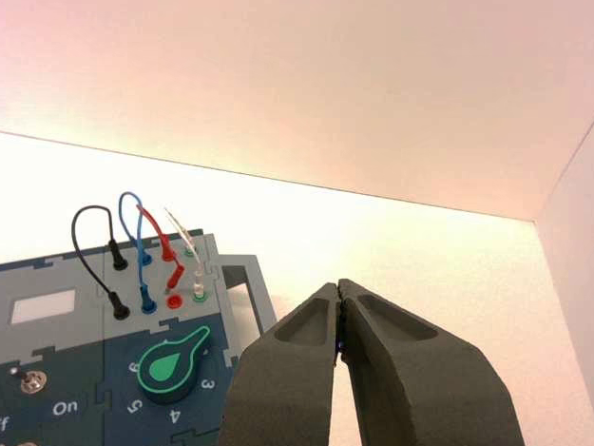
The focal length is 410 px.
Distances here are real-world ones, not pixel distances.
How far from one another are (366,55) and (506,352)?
37.0 cm

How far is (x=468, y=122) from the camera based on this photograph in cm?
49.5

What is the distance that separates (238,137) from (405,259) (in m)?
0.28

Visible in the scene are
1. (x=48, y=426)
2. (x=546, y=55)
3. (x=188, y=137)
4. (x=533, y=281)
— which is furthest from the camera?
(x=188, y=137)

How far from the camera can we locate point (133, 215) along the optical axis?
52.7cm

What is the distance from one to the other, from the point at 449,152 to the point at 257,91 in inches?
10.31

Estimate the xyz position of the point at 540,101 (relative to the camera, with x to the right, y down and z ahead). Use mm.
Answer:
(287, -144, 464)

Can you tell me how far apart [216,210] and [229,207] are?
0.060 ft

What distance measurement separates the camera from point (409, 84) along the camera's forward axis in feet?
1.56

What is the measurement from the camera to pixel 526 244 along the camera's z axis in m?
0.55

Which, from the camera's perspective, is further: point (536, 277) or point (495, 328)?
point (536, 277)

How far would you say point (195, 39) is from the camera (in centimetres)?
48.6

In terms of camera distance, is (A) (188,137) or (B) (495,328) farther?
(A) (188,137)

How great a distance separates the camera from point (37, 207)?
528mm

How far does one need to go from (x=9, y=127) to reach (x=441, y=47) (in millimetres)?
626

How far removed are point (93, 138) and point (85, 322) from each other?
35.7 centimetres

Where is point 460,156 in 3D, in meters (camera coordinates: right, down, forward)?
(0.217, -0.088, 0.527)

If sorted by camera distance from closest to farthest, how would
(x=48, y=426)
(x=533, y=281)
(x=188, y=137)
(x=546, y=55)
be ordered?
(x=48, y=426) < (x=546, y=55) < (x=533, y=281) < (x=188, y=137)

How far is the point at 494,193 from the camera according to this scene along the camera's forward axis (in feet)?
1.83

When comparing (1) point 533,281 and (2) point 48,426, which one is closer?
(2) point 48,426

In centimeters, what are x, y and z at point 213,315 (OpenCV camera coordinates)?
(-7.4, 8.2, 36.1)

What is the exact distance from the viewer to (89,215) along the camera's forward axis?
517 millimetres

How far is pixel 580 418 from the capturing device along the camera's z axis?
15.57 inches
